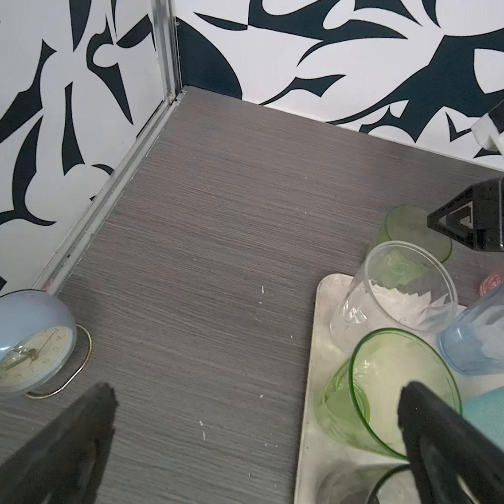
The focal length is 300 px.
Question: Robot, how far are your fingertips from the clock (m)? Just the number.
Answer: 0.255

